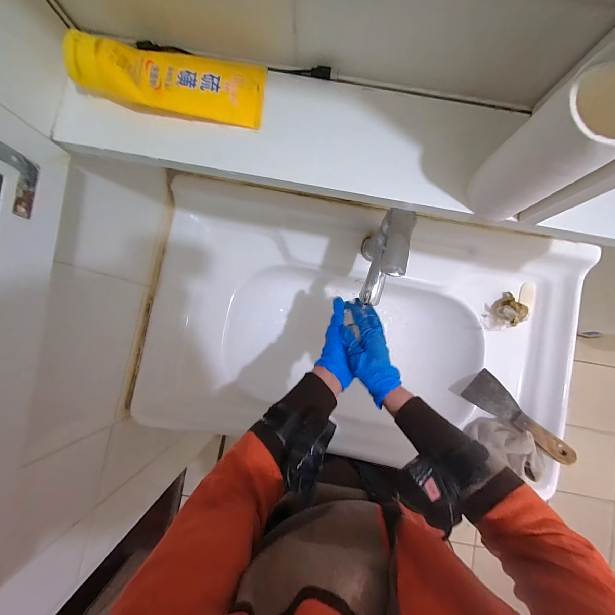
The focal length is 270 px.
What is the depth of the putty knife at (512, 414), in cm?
52.1
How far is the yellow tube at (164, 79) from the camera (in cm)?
23.7
